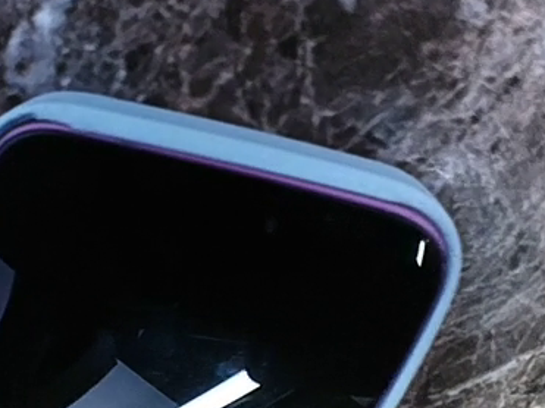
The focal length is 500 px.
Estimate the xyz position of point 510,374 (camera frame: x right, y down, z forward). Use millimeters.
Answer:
(54, 37, 100)

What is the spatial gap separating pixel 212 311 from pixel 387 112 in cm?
4.3

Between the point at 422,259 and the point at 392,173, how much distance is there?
0.015m

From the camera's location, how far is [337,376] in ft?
0.291

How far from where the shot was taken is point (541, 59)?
73mm

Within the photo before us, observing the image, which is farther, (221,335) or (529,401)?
(529,401)

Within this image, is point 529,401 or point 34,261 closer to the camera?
point 34,261

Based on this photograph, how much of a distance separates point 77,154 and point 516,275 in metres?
0.081

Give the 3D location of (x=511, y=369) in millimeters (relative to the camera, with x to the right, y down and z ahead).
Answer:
(54, 36, 99)

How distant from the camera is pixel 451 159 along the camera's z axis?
7.9 centimetres

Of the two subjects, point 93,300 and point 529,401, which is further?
point 529,401

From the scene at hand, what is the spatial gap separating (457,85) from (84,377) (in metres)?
0.083

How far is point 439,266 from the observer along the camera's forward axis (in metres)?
0.082

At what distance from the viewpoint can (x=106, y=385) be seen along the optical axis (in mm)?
88

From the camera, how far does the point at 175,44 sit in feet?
0.227

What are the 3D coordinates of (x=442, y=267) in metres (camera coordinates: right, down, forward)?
(0.029, 0.011, 0.083)

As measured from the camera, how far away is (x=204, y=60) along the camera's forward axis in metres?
0.071

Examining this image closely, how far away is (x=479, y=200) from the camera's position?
0.082 meters

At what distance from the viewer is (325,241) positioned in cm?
7.9

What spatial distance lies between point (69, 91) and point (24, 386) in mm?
60
